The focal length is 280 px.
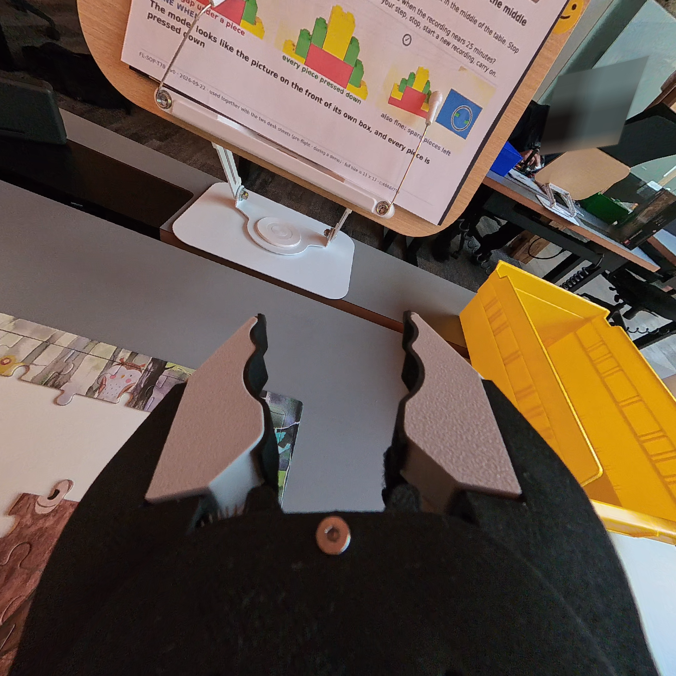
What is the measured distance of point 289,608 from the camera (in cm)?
4.2

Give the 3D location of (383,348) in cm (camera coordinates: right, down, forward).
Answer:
(5.6, 1.3, 35.2)

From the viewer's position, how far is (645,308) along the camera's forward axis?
7.031 feet

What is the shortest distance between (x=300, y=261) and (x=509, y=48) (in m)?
0.27

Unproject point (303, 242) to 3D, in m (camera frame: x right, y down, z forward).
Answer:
(-0.050, -0.137, 0.405)

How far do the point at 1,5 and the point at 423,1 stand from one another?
3.49 meters

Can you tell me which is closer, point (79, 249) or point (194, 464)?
point (194, 464)

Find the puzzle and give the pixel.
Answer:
(91, 369)

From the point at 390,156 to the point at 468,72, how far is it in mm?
80

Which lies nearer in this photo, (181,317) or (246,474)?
(246,474)

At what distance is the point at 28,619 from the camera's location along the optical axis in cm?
4.5

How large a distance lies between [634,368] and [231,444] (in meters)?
0.52

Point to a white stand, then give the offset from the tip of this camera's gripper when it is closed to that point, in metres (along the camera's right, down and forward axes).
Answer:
[278,252], offset (-0.077, -0.099, 0.218)

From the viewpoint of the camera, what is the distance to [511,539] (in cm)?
5.3

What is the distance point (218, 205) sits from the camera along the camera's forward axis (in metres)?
0.39

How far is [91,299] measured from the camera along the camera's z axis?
0.817ft

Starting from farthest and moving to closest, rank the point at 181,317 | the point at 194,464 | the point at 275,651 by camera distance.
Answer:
the point at 181,317, the point at 194,464, the point at 275,651

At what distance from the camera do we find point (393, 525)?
5.1cm

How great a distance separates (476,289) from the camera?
210.1 cm
